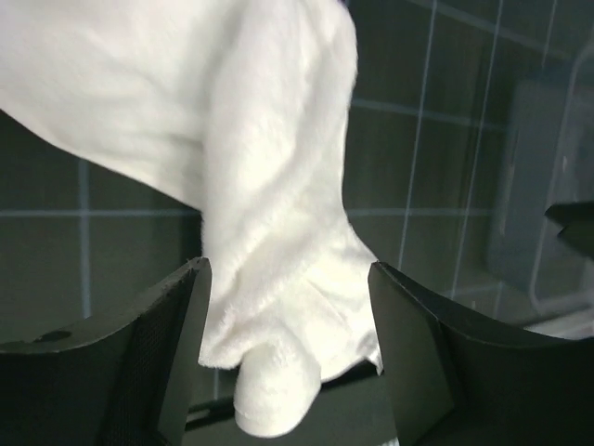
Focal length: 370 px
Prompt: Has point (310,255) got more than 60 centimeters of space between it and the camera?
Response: no

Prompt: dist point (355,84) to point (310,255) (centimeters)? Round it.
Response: 18

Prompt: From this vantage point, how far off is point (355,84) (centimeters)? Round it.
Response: 35

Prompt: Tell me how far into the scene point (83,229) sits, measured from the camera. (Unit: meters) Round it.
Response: 0.26

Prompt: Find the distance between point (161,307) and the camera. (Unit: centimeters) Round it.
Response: 9

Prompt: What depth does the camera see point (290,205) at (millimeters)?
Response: 279

